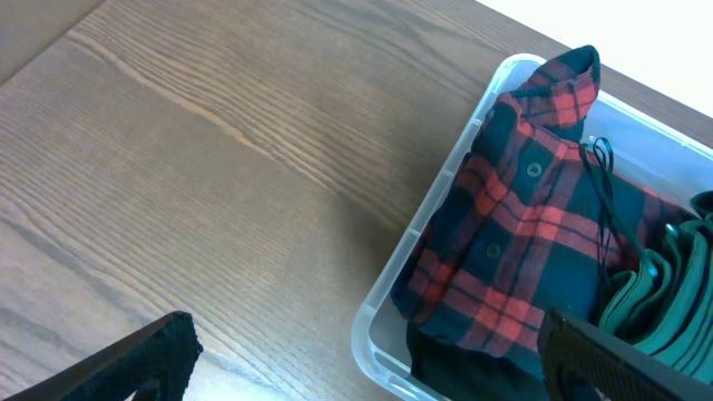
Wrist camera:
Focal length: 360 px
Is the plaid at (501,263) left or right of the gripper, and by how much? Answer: 9.9 centimetres to the right
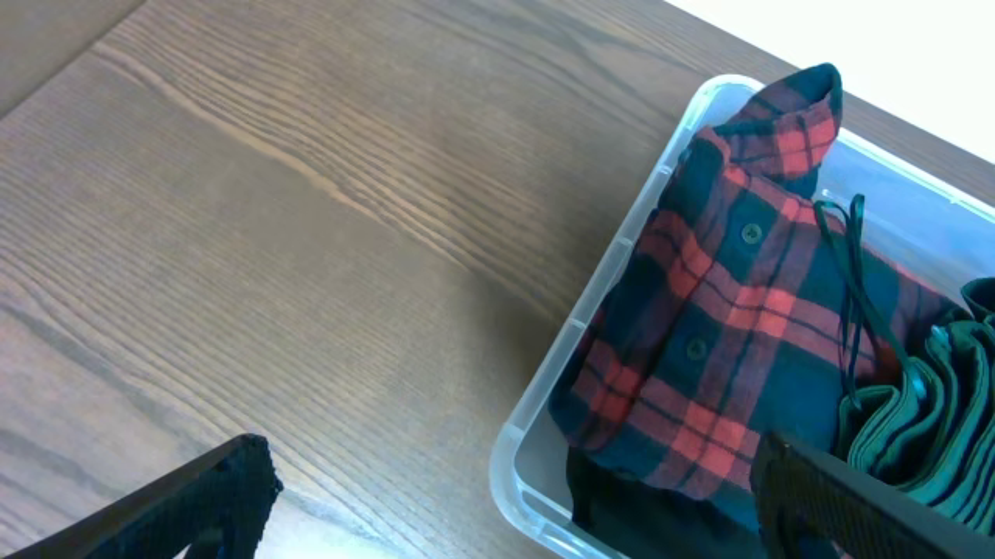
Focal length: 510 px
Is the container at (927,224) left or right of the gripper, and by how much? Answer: 25.2 centimetres to the right
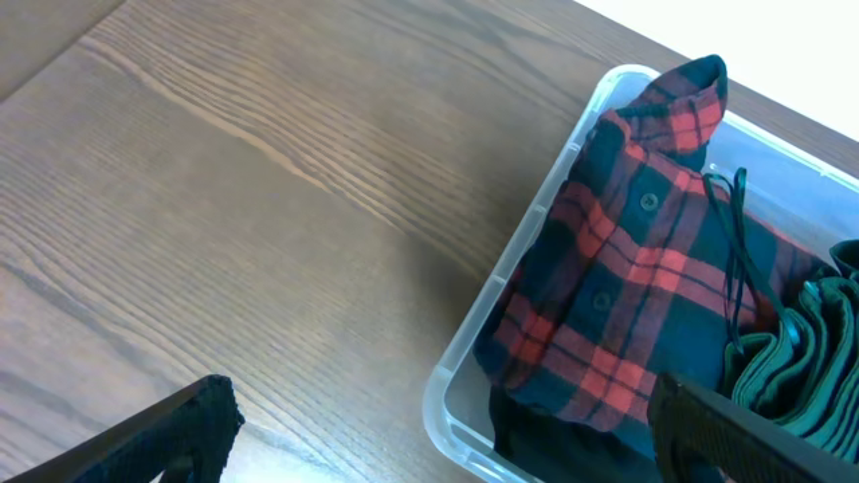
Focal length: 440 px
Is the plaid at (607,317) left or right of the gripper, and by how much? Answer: 9.9 centimetres to the right
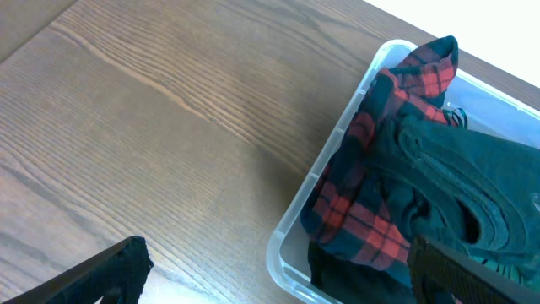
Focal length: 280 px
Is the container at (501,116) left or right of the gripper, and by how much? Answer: 24.8 centimetres to the right
